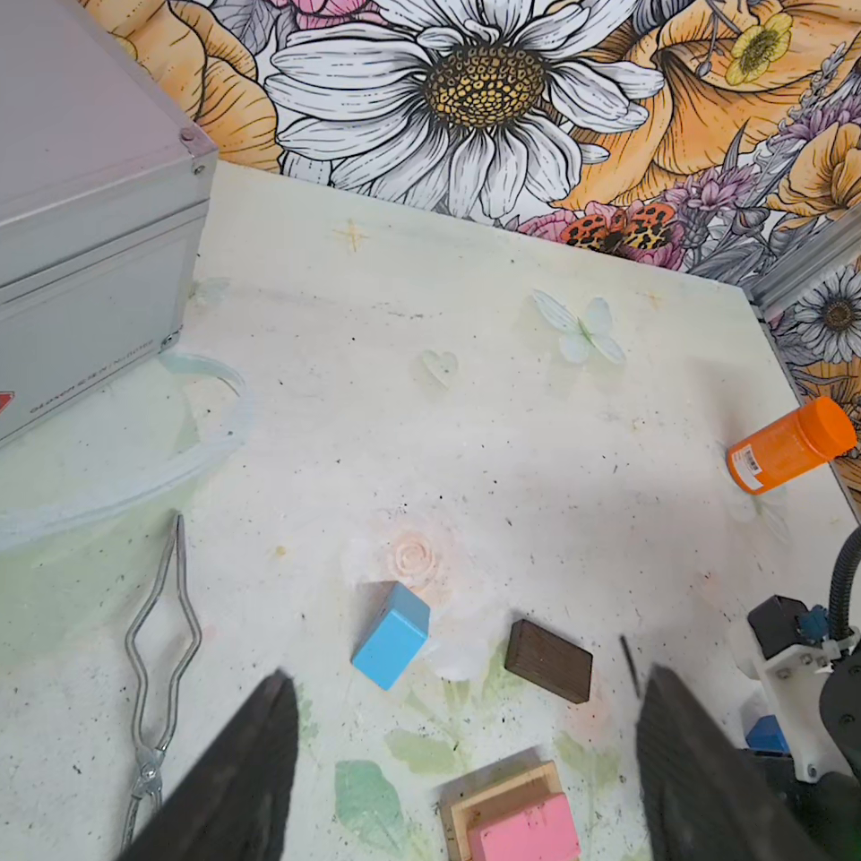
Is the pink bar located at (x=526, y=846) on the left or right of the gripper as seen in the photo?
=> From what I can see, right.
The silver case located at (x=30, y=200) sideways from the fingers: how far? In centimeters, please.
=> Best guess: 16.5 centimeters to the left.
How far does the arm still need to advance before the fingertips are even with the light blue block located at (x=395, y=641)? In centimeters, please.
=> 19.0 centimeters or so.
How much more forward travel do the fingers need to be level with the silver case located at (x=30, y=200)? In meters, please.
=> Something like 0.173 meters.
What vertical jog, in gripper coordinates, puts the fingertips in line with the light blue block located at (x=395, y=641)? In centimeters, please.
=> You'd move 20.8 centimeters down.
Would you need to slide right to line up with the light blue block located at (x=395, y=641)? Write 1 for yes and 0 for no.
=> 0
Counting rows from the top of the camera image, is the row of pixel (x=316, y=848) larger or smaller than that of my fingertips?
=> The row number is larger for pixel (x=316, y=848).
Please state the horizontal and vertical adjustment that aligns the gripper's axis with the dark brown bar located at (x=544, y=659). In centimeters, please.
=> It's 5.1 centimeters to the right and 25.6 centimeters down in the gripper's frame.
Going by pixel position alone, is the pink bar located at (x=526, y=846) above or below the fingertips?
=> In the photo, the pink bar located at (x=526, y=846) is below the fingertips.
